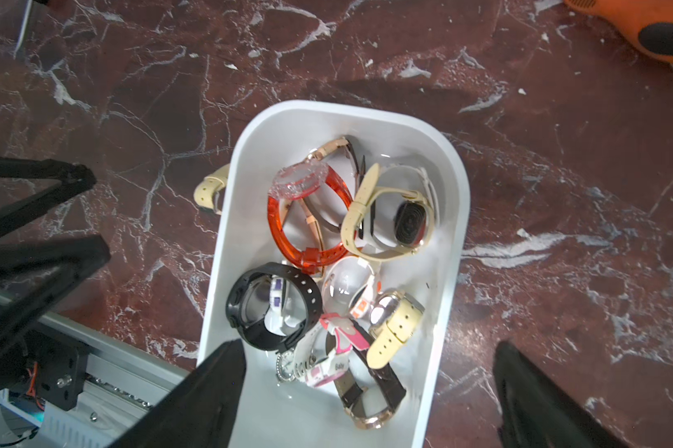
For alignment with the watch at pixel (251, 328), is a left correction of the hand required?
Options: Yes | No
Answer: Yes
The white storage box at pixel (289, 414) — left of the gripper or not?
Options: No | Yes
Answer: Yes
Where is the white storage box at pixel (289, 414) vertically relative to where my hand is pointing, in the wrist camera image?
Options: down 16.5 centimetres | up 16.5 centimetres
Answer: down 16.5 centimetres
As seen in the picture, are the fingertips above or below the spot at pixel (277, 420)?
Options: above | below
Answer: above
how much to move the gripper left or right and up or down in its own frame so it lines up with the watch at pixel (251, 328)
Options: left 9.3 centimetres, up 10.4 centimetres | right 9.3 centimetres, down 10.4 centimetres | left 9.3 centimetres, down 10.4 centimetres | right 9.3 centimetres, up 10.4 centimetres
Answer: left 9.3 centimetres, down 10.4 centimetres
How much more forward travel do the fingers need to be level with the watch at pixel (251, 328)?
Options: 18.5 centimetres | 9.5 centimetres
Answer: 9.5 centimetres
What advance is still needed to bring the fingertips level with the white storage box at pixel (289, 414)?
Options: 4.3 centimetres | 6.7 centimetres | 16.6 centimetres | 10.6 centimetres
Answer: 6.7 centimetres
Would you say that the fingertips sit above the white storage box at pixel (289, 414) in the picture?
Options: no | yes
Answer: yes
